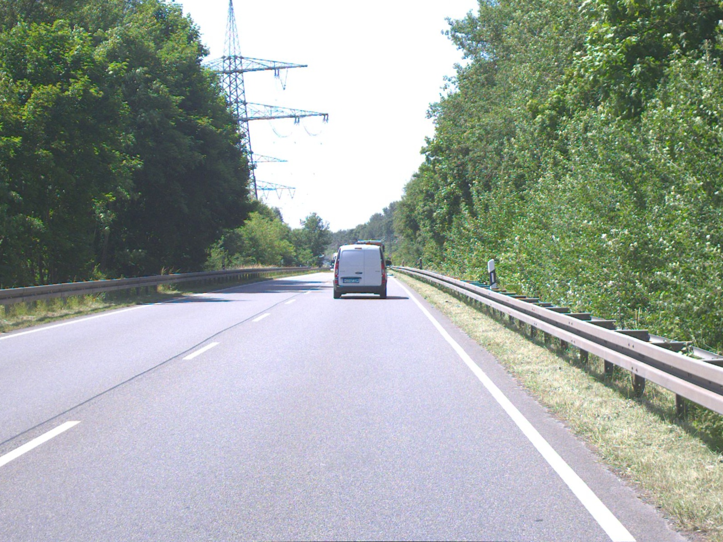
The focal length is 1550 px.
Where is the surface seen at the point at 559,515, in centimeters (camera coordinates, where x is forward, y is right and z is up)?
(882, 113, -138)

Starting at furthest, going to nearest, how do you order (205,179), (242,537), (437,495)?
(205,179)
(437,495)
(242,537)

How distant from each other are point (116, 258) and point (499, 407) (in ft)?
162

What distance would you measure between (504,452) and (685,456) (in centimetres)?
144

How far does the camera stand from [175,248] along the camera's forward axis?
70734 millimetres

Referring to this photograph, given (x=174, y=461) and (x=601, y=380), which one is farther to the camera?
(x=601, y=380)

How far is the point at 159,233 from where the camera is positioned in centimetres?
7118

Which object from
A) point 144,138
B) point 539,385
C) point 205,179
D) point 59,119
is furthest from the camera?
point 205,179

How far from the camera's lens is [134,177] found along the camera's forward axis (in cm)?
5552

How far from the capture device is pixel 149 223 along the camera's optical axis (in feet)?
222

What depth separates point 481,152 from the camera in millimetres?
66261

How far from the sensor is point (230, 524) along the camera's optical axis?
8668mm

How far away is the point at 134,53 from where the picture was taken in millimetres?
61066

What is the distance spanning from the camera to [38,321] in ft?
102

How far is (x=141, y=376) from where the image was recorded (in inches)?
723

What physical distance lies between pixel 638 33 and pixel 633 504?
56.1 ft

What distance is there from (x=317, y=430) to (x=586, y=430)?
2.24 m

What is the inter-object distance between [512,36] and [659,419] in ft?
201

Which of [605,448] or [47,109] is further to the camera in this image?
[47,109]

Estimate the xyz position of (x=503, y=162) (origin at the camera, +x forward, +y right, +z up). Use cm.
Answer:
(6561, 601, 457)

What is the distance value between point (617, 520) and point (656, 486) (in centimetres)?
115

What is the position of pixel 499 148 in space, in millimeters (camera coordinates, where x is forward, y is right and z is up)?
(64498, 5780, 5071)

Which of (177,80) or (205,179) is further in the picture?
(205,179)
